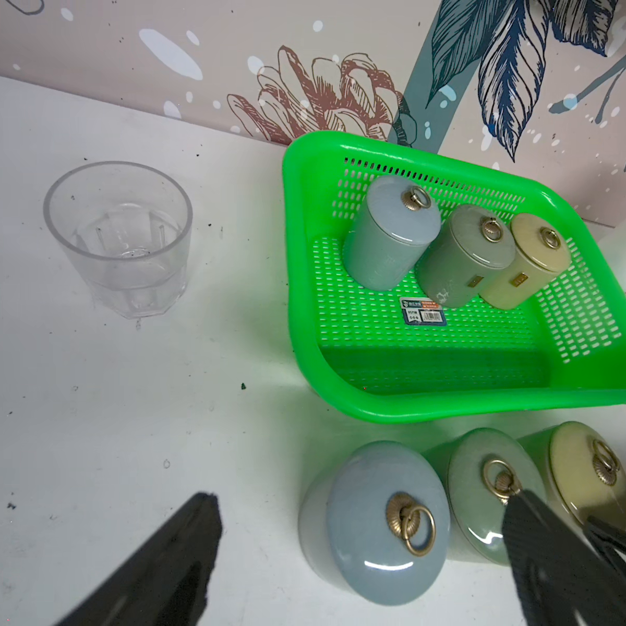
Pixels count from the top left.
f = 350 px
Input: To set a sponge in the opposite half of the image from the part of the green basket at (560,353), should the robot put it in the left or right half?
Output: Left.
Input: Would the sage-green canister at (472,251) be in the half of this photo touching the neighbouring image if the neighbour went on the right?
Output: Yes.
